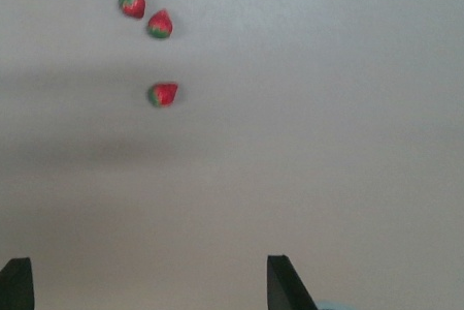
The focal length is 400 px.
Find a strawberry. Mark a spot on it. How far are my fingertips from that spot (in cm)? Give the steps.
Where the fingertips would meet: at (150, 264), depth: about 16.4 cm
Strawberry: at (131, 2), depth: about 47.9 cm
Ahead = object depth - fingertip depth = 47.9 - 16.4 = 31.5 cm
Right of the fingertips: about -4.4 cm
Down from the fingertips: about -19.8 cm
Total distance = sqrt(ahead^2 + right^2 + down^2) = sqrt(31.5^2 + (-4.4)^2 + (-19.8)^2) = 37.5 cm
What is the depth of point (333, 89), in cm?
52.6
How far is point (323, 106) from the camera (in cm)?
53.2
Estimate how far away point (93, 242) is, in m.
0.584
